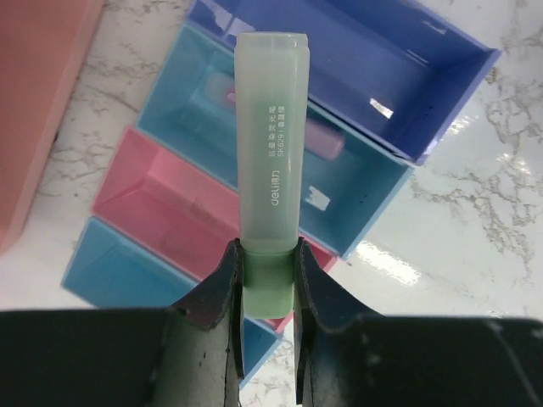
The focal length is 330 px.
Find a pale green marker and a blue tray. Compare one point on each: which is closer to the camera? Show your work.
Pale green marker: at (272, 59), depth ≈ 10.0 cm
Blue tray: at (112, 271), depth ≈ 30.7 cm
Comparison: 10.0 < 30.7
Closer to the camera: pale green marker
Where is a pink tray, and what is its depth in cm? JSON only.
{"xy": [155, 197], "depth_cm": 30.5}
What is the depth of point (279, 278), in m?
0.122
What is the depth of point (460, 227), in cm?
28.3
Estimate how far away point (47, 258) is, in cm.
34.3
